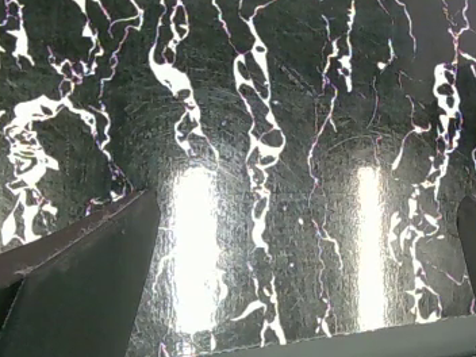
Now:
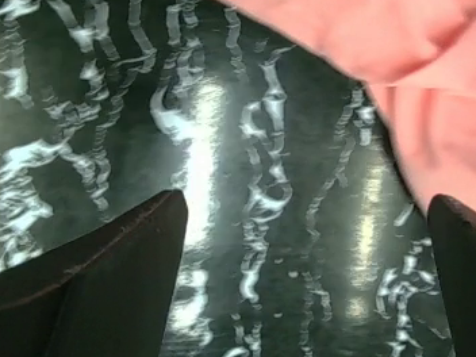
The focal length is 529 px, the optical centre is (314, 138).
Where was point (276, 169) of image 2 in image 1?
[270, 116]
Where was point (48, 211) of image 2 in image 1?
[56, 164]
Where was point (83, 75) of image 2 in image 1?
[84, 33]
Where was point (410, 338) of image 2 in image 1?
[426, 286]
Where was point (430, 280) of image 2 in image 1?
[434, 224]
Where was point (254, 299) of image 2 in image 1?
[265, 248]
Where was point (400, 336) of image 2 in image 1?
[416, 283]
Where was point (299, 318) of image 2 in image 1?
[313, 267]
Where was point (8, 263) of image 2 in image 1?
[22, 216]
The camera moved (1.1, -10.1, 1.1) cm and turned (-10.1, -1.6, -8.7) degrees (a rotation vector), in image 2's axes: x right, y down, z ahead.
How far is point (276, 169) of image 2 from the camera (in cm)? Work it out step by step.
Same point in image 1: (270, 116)
Lens distortion: small
Without the rotation = (270, 116) rotated by (10.1, 1.6, 8.7) degrees = (295, 16)
Parallax in y = 16 - 169 = -153 px
Pixels from centre = 16 - 138 = -122 px
Depth = (focal length × move down - pixels from centre × move ahead) / parallax = (529 × (-10.1) - (-122) × 1.1) / (-153) = (-5342.9 - (-134.2)) / (-153) = -5208.7 / (-153) = 34.0 cm
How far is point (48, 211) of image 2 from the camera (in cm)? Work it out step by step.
Same point in image 1: (56, 164)
Lens distortion: small
Without the rotation = (56, 164) rotated by (10.1, 1.6, 8.7) degrees = (77, 33)
Parallax in y = 33 - 211 = -178 px
Pixels from centre = 33 - 138 = -105 px
Depth = (focal length × move down - pixels from centre × move ahead) / parallax = (529 × (-10.1) - (-105) × 1.1) / (-178) = (-5342.9 - (-115.5)) / (-178) = -5227.4 / (-178) = 29.4 cm
